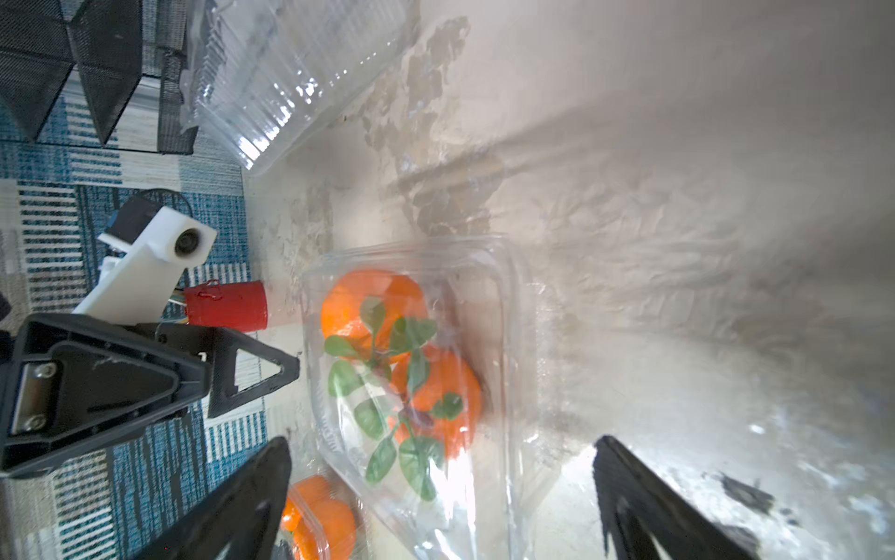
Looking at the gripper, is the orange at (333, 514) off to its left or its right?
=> left
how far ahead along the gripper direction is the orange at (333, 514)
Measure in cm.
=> 13.4
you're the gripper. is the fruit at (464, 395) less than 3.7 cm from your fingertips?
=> No.
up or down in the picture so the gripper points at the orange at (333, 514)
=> down
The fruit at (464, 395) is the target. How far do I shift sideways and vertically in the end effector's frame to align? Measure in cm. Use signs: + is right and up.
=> (1.1, -4.8)
